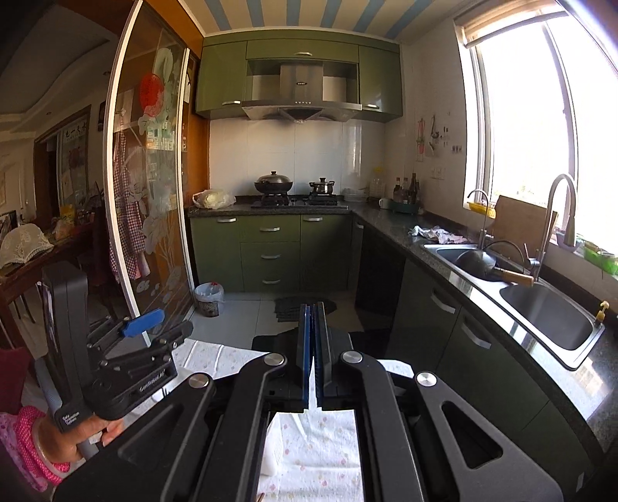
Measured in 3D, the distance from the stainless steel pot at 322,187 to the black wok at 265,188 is 467 mm.
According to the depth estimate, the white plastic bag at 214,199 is 1721 mm from the camera.
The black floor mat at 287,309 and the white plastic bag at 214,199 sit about 1044 mm from each other.
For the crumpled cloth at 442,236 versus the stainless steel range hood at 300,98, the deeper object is the stainless steel range hood.
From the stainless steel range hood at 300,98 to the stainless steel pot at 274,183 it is 761 mm.
